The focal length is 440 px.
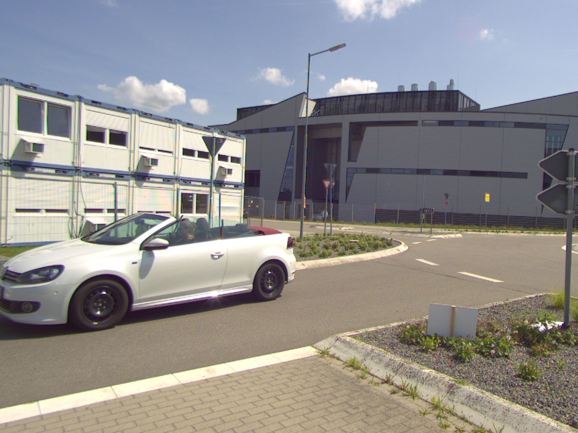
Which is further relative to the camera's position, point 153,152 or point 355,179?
point 355,179

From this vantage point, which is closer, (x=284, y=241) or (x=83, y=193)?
(x=284, y=241)

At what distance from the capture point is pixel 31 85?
17.1m

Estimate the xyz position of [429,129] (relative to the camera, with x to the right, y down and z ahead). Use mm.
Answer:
(18227, -10816, 55924)

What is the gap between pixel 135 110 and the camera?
67.1 feet

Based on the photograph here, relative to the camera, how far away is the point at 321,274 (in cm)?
952

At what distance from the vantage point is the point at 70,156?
1829 cm

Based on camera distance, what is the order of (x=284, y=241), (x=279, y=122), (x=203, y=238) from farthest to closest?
(x=279, y=122) > (x=284, y=241) > (x=203, y=238)

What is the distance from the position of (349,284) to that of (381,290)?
782mm

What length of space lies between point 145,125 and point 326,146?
53499 mm

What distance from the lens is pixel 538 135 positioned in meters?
53.0

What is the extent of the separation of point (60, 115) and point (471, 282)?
17.1 m

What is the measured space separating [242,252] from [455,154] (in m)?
53.5

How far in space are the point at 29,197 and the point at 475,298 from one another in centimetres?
1615

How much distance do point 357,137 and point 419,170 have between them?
49.2ft

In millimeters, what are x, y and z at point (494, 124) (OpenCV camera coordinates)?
(26015, -11180, 53687)

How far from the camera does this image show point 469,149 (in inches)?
2144

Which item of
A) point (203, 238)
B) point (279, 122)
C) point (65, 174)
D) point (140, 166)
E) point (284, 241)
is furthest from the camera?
point (279, 122)

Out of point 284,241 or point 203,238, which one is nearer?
point 203,238

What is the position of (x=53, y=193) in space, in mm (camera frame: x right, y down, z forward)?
(-8846, -834, 17923)

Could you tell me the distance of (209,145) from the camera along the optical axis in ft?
36.7

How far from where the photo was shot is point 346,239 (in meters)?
18.8

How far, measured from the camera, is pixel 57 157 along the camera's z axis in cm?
1798
